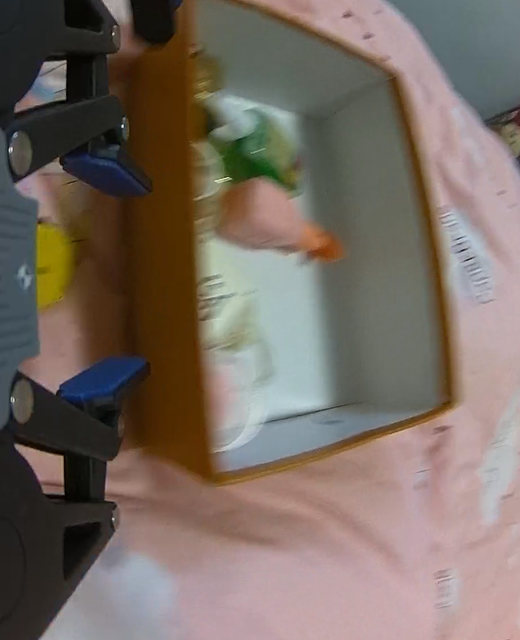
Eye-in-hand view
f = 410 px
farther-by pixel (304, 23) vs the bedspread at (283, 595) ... 5.0 cm
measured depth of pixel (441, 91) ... 65.3 cm
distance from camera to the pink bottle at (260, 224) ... 31.2 cm
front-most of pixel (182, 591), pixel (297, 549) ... pixel (182, 591)
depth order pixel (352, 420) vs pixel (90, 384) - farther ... pixel (352, 420)
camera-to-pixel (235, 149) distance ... 30.0 cm
